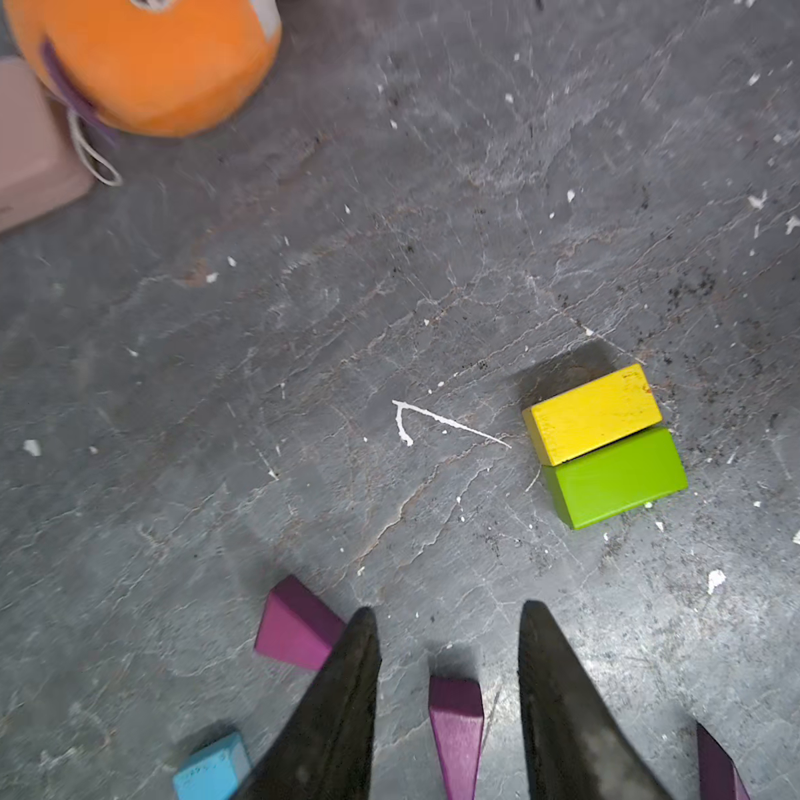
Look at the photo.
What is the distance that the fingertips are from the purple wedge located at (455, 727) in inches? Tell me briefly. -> Around 5.6 inches to the purple wedge located at (455, 727).
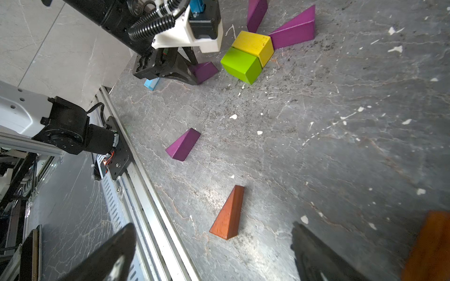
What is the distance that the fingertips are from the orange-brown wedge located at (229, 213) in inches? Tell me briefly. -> Around 3.9 inches to the orange-brown wedge located at (229, 213).
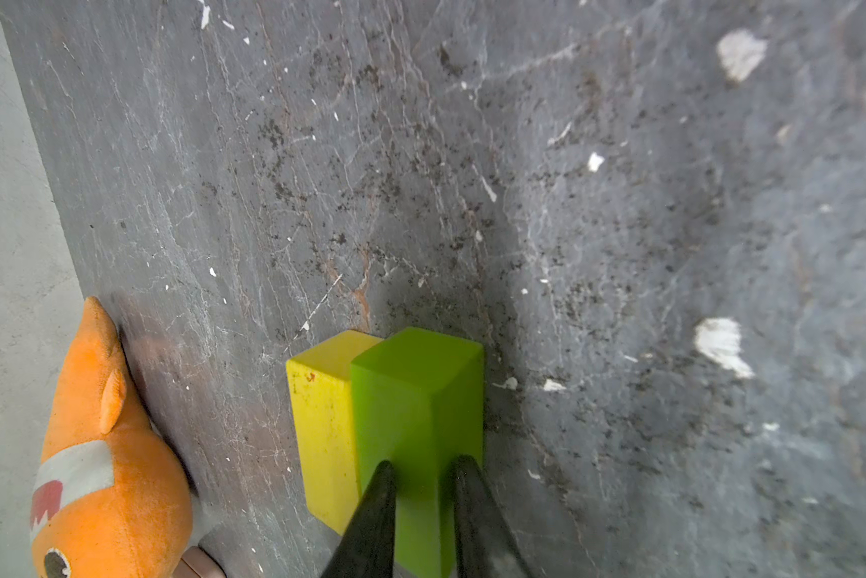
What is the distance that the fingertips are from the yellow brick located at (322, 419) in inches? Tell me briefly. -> Around 1.5 inches to the yellow brick located at (322, 419).
